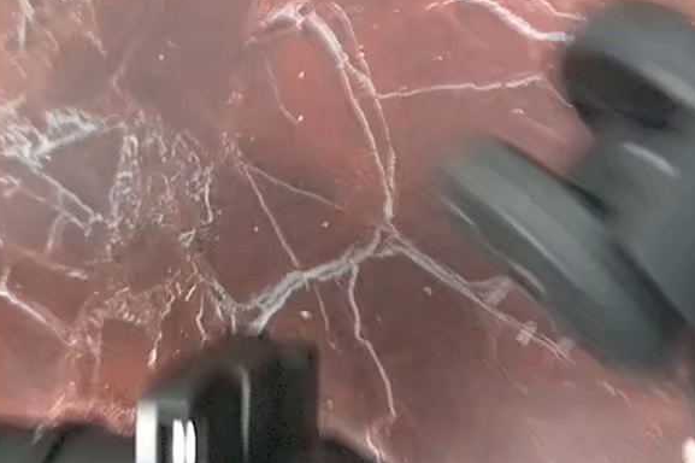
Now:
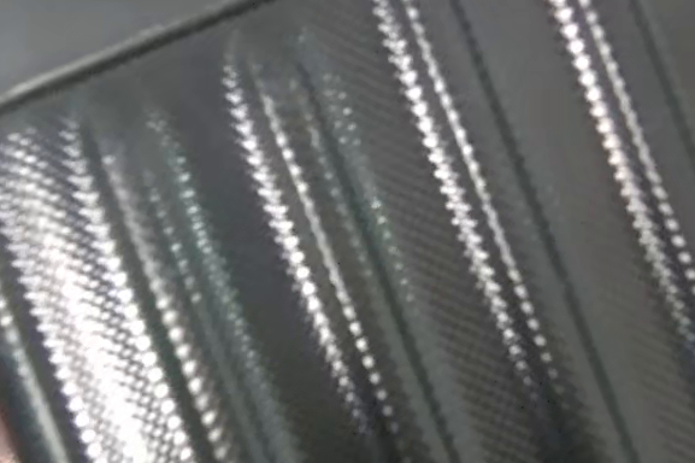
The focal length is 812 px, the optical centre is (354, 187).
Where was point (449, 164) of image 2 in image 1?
moved
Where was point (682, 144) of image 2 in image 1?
moved
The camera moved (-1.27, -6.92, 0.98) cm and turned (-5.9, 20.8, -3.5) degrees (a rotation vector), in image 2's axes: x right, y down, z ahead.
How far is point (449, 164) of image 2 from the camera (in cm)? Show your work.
In image 1: it moved, so can't triangulate
Estimated depth ≈ 8.9 cm
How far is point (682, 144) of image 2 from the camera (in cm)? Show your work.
In image 1: it moved, so can't triangulate
Estimated depth ≈ 9.7 cm
